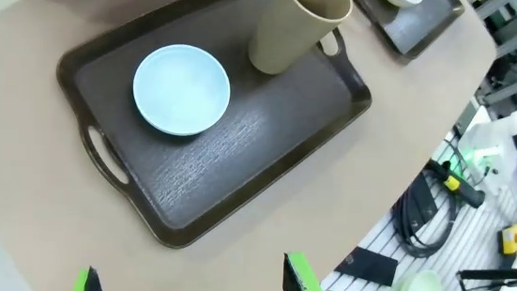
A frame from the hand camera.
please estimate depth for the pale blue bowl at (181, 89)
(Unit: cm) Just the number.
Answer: 41.8
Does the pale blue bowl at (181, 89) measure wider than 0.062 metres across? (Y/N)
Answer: Y
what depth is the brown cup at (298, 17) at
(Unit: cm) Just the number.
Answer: 34.2
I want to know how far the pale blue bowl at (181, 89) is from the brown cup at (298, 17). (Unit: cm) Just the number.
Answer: 16.7
